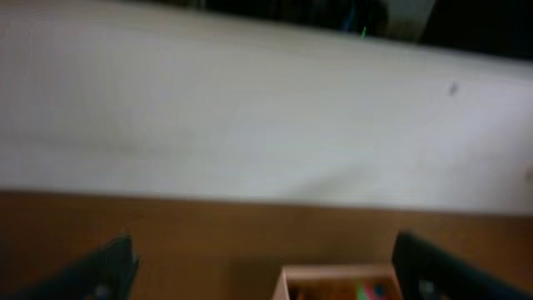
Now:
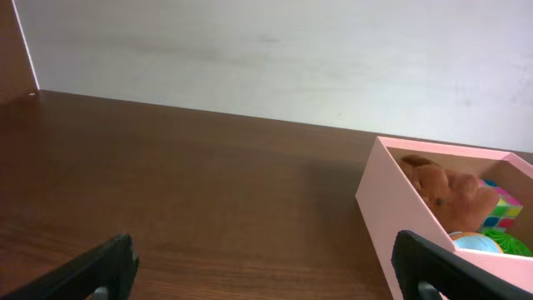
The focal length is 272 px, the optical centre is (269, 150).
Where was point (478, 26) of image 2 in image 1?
[379, 121]
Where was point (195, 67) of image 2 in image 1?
[112, 159]
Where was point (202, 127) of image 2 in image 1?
[124, 225]
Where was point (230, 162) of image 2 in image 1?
[151, 280]
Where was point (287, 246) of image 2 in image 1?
out of view
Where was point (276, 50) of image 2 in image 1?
[196, 143]
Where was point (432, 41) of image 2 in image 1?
[342, 133]
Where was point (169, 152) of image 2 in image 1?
hidden
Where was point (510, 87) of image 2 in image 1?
[408, 164]
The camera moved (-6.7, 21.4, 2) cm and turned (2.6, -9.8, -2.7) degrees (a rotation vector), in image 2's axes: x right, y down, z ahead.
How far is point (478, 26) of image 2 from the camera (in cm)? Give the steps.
Match in image 1: (379, 121)
Lens distortion: small
With the camera's turn undone = (379, 121) rotated by (-2.6, 9.8, 2.7) degrees = (438, 138)
Shift in y = 138 - 26 = 112 px
Pixels from centre = 138 - 150 = -12 px
Depth = (focal length * move down - pixels from centre * move ahead) / shift = (272 * 21.4 - (-12) * 2) / 112 = (5820.8 - (-24)) / 112 = 5844.8 / 112 = 52.2 cm
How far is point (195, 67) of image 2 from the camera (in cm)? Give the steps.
Match in image 1: (112, 159)
Lens distortion: small
With the camera's turn undone = (112, 159) rotated by (-2.6, 9.8, 2.7) degrees = (168, 164)
Shift in y = 164 - 67 = 97 px
Pixels from centre = 164 - 150 = 14 px
Depth = (focal length * move down - pixels from centre * move ahead) / shift = (272 * 21.4 - 14 * 2) / 97 = (5820.8 - 28) / 97 = 5792.8 / 97 = 59.7 cm
